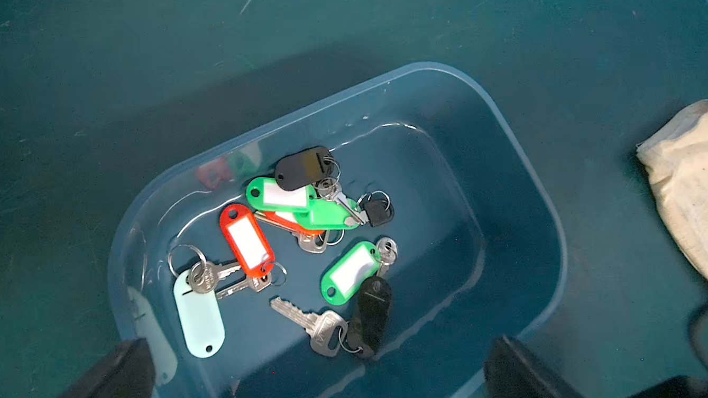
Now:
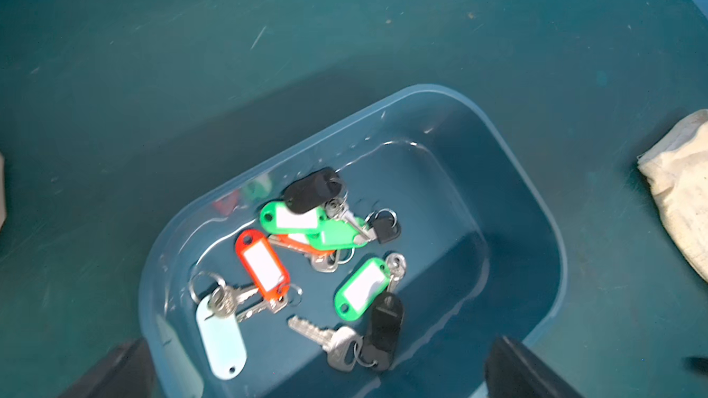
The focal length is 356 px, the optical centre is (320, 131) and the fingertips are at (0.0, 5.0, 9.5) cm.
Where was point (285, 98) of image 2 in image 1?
[277, 69]
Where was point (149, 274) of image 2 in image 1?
[121, 244]
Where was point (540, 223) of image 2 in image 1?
[541, 214]
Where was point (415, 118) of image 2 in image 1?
[415, 99]
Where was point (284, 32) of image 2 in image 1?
out of view
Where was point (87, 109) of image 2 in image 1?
[60, 68]
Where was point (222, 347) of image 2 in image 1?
[199, 324]
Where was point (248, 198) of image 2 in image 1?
[236, 172]
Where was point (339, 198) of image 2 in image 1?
[331, 178]
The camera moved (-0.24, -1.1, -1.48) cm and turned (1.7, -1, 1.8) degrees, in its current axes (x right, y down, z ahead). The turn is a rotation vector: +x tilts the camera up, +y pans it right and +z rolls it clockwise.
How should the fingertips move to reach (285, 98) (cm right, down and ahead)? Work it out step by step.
Match in image 1: (277, 69)
Lens distortion: small, but non-square pixels can throw off triangulation
Depth ≈ 28.5 cm
Right of the camera ≈ -2.9 cm
Down from the camera ≈ -2.5 cm
Offset = (right, down, depth) - fingertips = (-2.9, -2.5, 28.5) - (0.0, 5.0, 9.5) = (-2.9, -7.5, 19.0) cm
Between the fingers? no
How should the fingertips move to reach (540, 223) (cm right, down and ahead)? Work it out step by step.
Match in image 1: (541, 214)
Lens distortion: small, but non-square pixels can throw off triangulation
Depth ≈ 23.7 cm
Right of the camera ≈ 14.7 cm
Down from the camera ≈ 5.7 cm
Offset = (right, down, depth) - fingertips = (14.7, 5.7, 23.7) - (0.0, 5.0, 9.5) = (14.7, 0.7, 14.2) cm
Between the fingers? no
